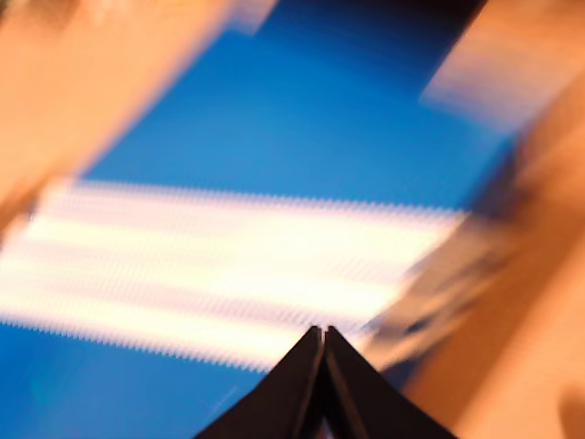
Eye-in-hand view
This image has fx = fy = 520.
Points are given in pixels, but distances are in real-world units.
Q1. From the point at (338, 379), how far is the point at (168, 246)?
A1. roughly 18.1 cm

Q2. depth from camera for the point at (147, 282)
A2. roughly 25.7 cm

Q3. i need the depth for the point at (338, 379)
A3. roughly 10.1 cm

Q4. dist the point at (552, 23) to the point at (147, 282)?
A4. roughly 36.5 cm

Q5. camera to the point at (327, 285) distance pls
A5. roughly 22.5 cm

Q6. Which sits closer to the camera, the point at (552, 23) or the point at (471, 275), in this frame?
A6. the point at (471, 275)

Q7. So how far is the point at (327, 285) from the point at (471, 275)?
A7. roughly 13.3 cm

